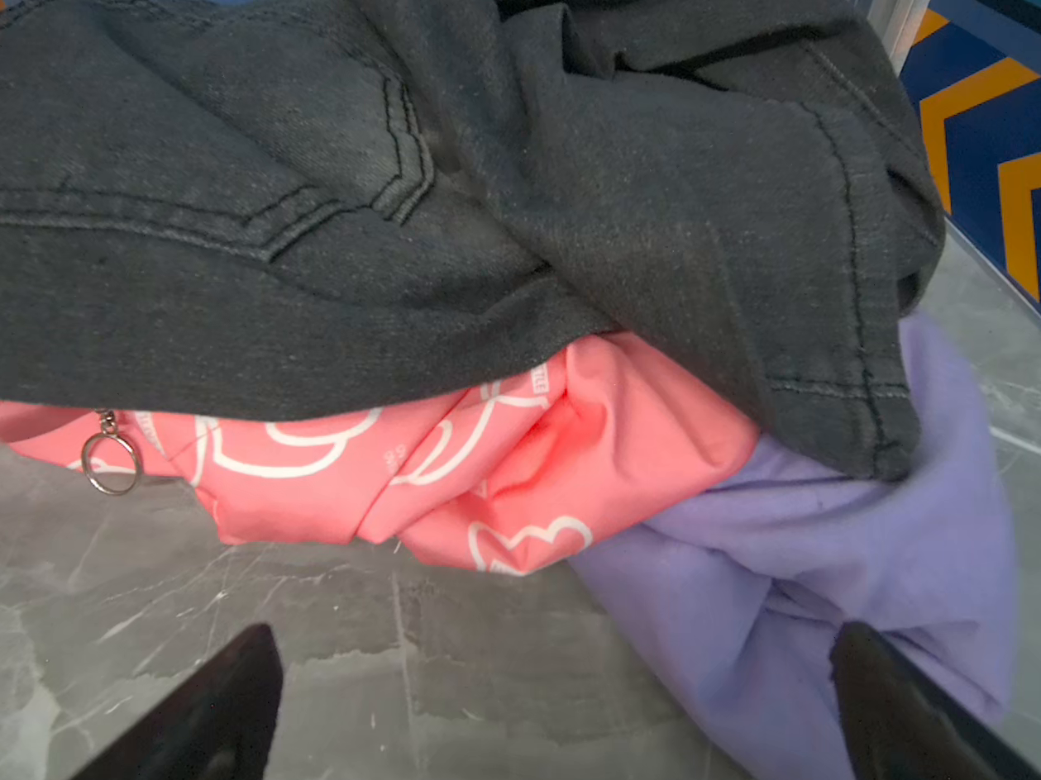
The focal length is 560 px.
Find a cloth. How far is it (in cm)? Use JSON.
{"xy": [802, 549], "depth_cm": 13.7}
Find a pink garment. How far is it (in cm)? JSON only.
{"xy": [510, 470], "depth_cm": 14.5}
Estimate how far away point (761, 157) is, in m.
0.178
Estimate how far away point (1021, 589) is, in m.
0.174
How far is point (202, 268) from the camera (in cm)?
12.1
